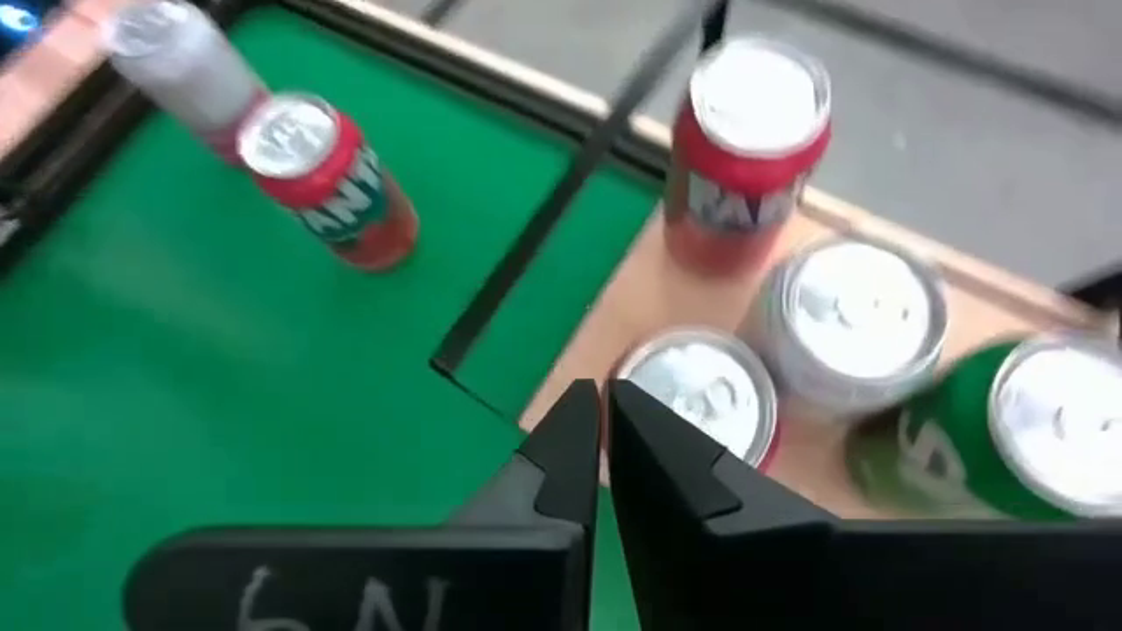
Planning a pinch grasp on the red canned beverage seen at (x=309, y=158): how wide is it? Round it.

6 cm

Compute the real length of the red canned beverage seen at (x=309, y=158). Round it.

13 cm

